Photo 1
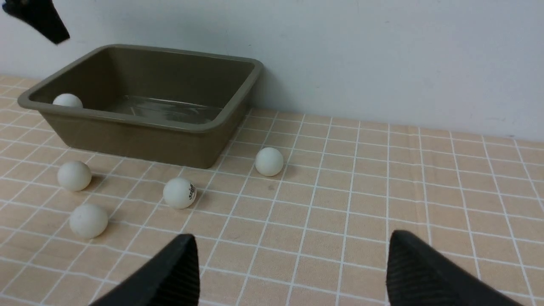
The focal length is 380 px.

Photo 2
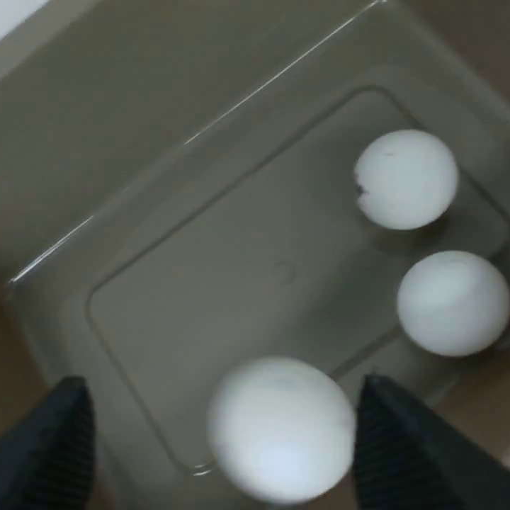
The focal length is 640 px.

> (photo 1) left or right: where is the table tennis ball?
left
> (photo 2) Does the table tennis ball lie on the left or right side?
right
